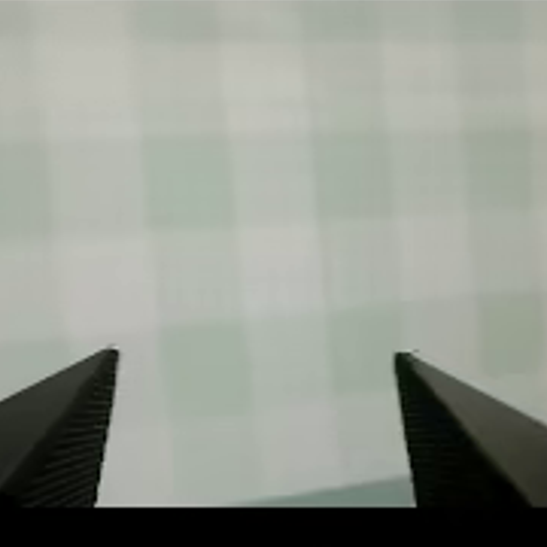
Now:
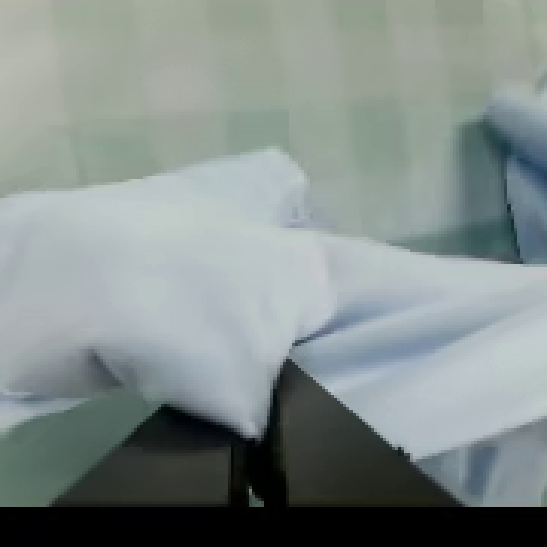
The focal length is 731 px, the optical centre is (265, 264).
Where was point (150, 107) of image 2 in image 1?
[396, 293]
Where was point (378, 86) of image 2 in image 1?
out of view
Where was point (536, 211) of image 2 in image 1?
out of view
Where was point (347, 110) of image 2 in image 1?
out of view
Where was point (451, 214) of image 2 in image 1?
out of view
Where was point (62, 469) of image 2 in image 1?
out of view
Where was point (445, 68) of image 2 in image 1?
out of view
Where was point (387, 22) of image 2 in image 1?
out of view
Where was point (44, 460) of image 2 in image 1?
out of view
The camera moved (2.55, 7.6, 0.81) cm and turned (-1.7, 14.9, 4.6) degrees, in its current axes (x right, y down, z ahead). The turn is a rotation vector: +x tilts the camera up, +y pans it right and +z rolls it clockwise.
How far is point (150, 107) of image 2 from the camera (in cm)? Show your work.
Match in image 1: (396, 293)
Lens distortion: small
Without the rotation = (396, 293) rotated by (1.7, -14.9, -4.6) degrees = (206, 268)
Parallax in y = 268 - 107 = 161 px
Pixels from centre = 268 - 264 = 4 px
Depth = (focal length * move down - pixels from centre * move ahead) / parallax = (731 * 7.6 - 4 * 0.81) / 161 = (5555.6 - 3.24) / 161 = 5552.36 / 161 = 34.5 cm
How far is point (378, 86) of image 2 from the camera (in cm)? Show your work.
Match in image 1: out of view, so can't triangulate
Depth: about 40.8 cm
